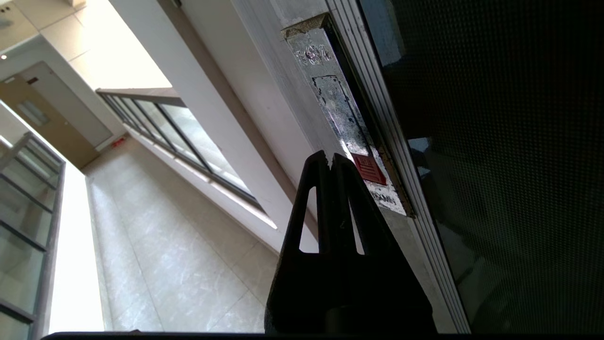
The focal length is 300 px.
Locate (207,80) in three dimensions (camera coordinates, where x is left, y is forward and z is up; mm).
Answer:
(241, 768, 227)

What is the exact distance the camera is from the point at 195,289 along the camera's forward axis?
2.140m

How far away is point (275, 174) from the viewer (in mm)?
926

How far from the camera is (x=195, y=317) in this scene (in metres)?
1.963

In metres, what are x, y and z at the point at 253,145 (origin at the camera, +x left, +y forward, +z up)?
(0.142, 0.866, 0.072)

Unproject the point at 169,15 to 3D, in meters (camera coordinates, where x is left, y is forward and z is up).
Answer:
(0.307, 0.692, 0.352)

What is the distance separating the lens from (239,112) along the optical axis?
82.2cm

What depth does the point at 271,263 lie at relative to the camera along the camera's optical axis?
1990mm

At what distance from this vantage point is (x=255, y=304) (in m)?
1.823

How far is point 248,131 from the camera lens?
2.794 ft

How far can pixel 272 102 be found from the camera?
678mm

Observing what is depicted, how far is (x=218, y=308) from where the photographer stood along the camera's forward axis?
6.346 ft
